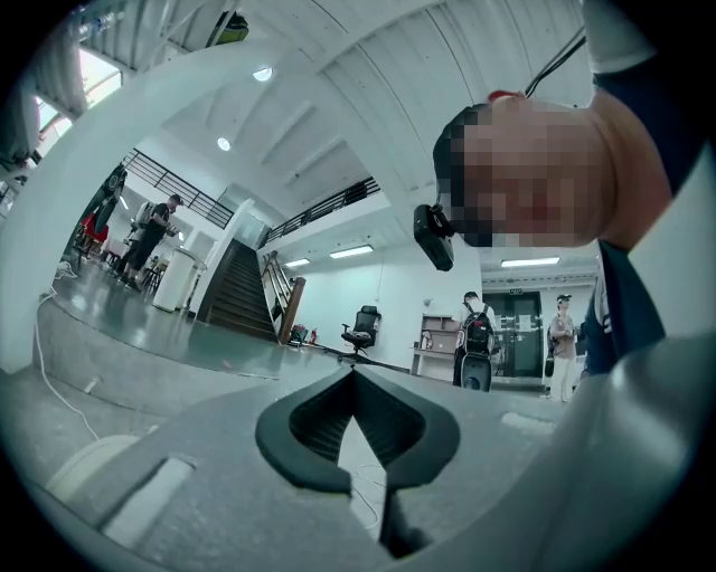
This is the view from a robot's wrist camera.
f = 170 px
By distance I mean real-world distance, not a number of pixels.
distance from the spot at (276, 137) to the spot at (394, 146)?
5.65 m.
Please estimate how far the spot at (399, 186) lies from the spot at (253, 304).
3.50 m.
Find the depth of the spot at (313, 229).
3.76 m.
